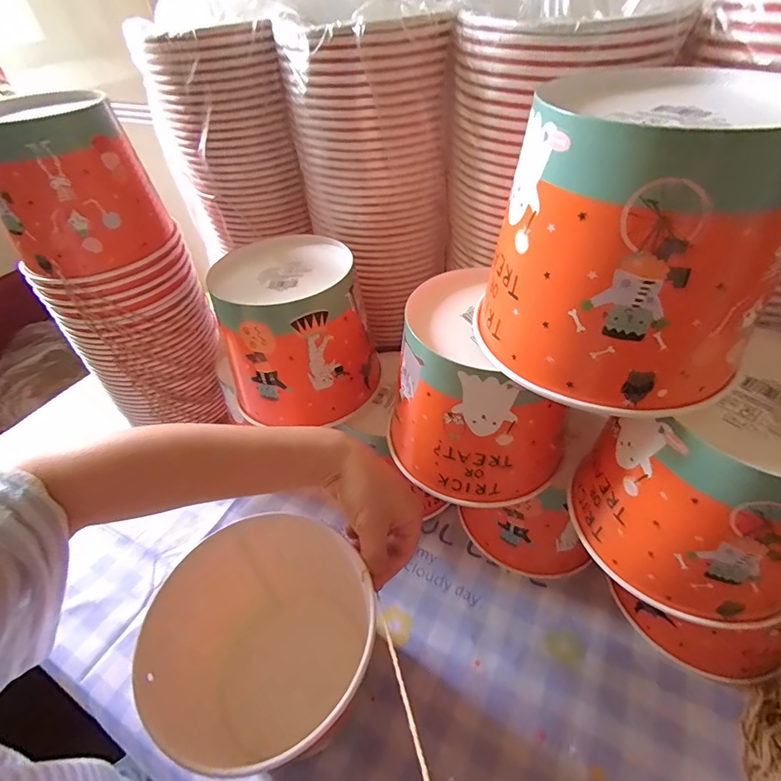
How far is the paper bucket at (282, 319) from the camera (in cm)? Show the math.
Edges: (274, 237), (322, 426)
True size ≈ 19.0 cm
Size in the image = √((322 − 274)² + (426 − 237)²) = 195 px
Focal length ≈ 430 px
Distance from the camera = focal length × true size ÷ size in the image = 430 × 19.0 ÷ 195 = 41.9 cm
